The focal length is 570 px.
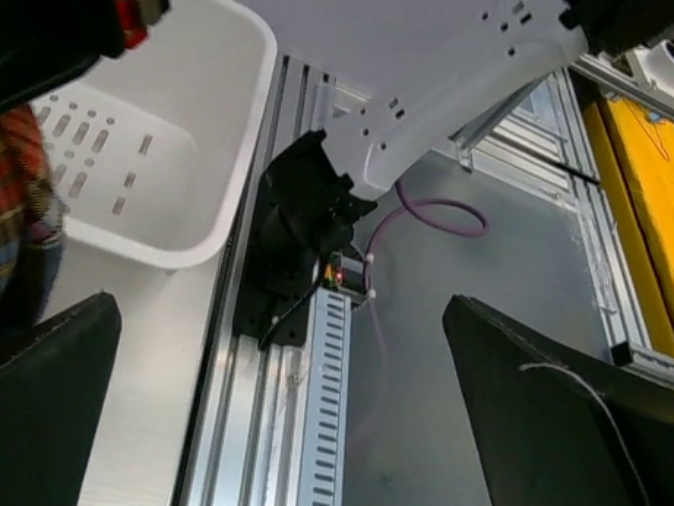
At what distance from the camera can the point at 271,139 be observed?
0.66m

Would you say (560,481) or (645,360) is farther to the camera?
(645,360)

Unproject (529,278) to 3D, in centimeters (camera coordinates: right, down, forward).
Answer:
(24.7, 3.2, 75.5)

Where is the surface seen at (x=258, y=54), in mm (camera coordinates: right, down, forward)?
(-67, -168, 475)

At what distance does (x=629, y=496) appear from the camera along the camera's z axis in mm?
76

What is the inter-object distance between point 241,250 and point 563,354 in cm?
47.0

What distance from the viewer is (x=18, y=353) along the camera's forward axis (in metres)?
0.10

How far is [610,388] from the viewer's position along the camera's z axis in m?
0.09

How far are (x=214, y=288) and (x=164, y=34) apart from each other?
0.23m

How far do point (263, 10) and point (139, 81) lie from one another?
23.0 centimetres

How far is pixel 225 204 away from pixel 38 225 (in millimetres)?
211

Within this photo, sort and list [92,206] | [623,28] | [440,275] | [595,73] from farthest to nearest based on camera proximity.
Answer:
1. [595,73]
2. [440,275]
3. [92,206]
4. [623,28]

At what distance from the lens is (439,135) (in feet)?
1.42

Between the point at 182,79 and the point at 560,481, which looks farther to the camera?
the point at 182,79

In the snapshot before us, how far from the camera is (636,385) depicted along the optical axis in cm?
9.2

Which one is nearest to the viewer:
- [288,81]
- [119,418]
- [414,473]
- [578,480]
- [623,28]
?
[578,480]

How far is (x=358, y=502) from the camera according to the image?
0.49m

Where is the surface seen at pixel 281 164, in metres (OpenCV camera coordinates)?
(-0.047, -0.074, 0.474)

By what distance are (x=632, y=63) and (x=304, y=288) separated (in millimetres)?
1039

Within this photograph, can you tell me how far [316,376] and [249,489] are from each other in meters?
0.12

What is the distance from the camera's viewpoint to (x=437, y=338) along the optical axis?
0.62 meters

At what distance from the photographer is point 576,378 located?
0.304 ft

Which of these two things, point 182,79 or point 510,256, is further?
point 510,256
